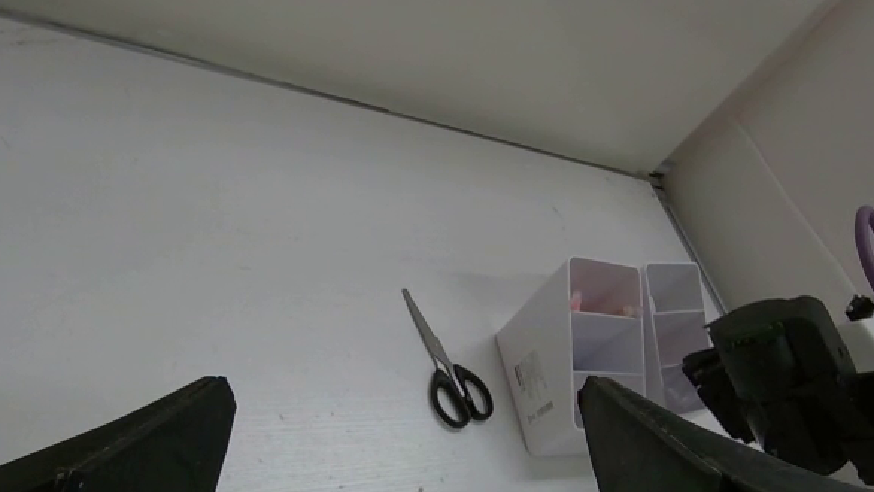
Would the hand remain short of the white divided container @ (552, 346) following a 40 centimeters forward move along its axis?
no
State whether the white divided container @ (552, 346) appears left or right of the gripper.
right
